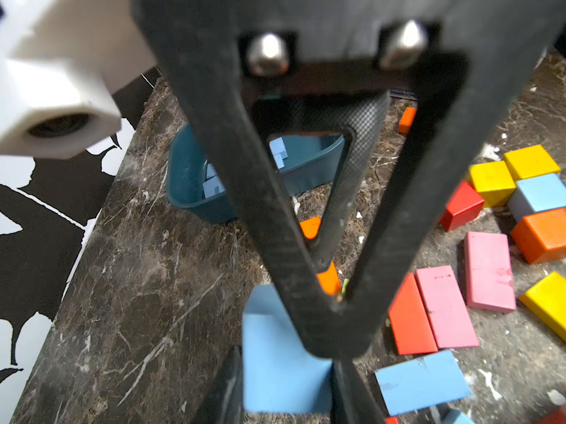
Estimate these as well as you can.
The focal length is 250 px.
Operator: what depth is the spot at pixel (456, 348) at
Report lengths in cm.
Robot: 20.2 cm.
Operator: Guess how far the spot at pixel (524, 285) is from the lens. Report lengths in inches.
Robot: 8.3 in.
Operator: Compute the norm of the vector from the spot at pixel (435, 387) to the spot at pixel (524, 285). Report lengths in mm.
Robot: 110 mm.
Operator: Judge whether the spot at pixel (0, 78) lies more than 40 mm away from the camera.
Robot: Yes.
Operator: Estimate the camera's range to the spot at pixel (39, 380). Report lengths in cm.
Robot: 32.7 cm.
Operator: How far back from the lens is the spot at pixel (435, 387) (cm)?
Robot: 18.9 cm.
